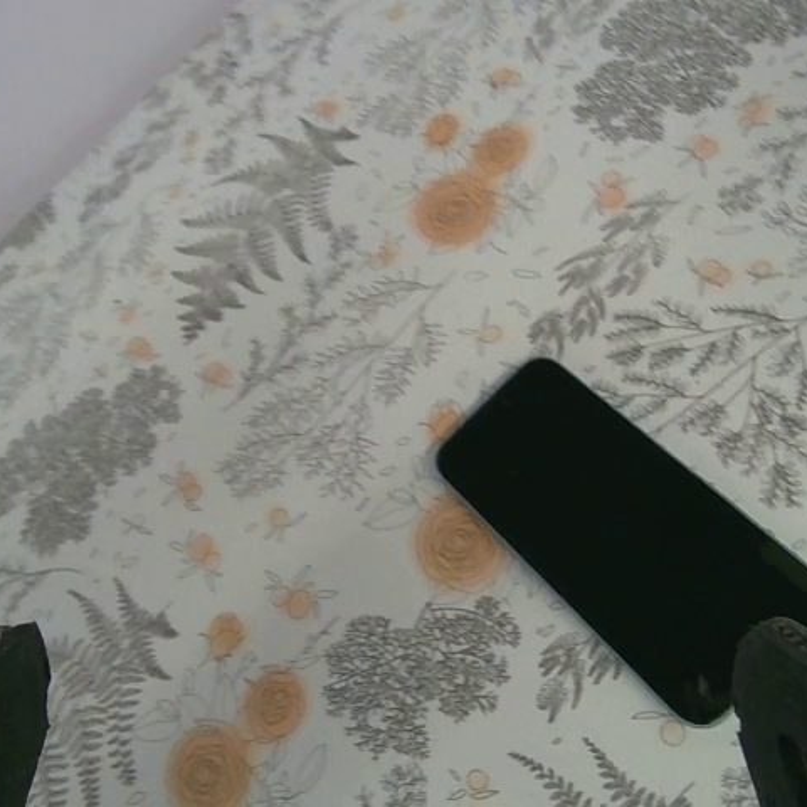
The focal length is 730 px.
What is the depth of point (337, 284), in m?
0.385
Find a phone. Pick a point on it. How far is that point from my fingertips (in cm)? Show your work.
Where the fingertips would meet: pixel (388, 665), depth ≈ 9.5 cm
Phone: pixel (671, 572), depth ≈ 27.1 cm
Ahead = object depth - fingertip depth = 27.1 - 9.5 = 17.6 cm
Right of the fingertips ≈ 10.9 cm
Down from the fingertips ≈ 2.9 cm
Distance = √(ahead² + right² + down²) = √(17.6² + 10.9² + 2.9²) = 20.9 cm
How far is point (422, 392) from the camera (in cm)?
34.3
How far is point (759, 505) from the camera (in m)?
0.274
